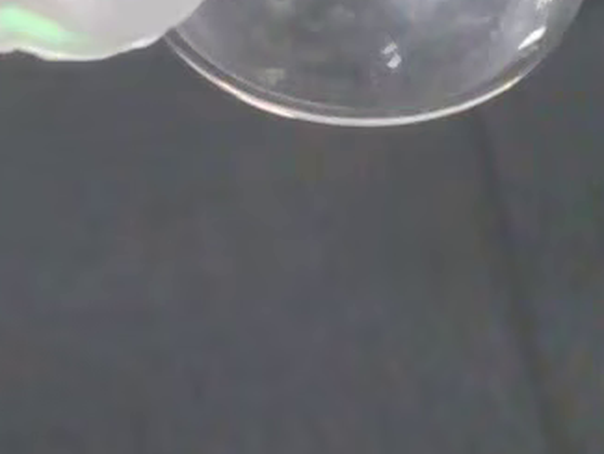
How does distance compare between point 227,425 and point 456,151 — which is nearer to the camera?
point 227,425

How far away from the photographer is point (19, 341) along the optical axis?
270 mm

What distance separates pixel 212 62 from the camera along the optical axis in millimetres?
338

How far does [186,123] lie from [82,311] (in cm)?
7.2

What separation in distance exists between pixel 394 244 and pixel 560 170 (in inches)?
2.25

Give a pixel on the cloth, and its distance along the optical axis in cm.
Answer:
(199, 410), 26.2 cm

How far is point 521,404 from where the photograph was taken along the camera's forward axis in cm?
27.2

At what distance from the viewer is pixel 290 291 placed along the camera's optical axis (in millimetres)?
287

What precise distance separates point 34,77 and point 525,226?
147mm

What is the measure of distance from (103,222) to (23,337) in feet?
0.13

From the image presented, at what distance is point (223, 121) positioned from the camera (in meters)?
0.33

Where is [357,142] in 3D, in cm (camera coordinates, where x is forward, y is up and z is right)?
(32.4, 2.4, 1.6)

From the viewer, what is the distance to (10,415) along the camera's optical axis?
257 mm

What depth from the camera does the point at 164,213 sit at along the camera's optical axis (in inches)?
11.83

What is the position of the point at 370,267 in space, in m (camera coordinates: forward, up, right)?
(0.295, -0.010, 0.018)

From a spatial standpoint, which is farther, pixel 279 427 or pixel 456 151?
pixel 456 151

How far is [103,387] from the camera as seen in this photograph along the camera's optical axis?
264 mm
